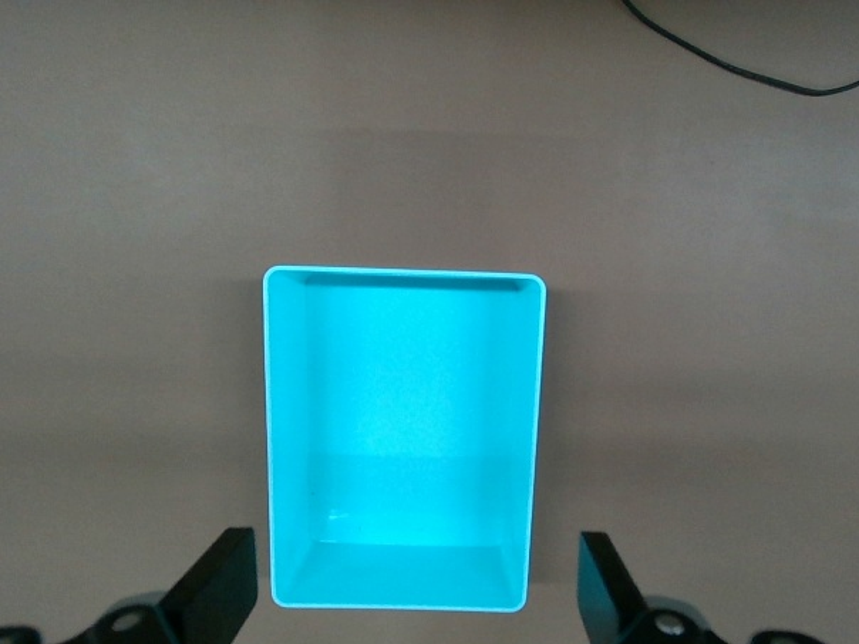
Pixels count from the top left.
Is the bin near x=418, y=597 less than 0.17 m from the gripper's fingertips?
nope
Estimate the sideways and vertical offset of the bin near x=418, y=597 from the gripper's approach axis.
0.023 m to the left and 0.217 m down
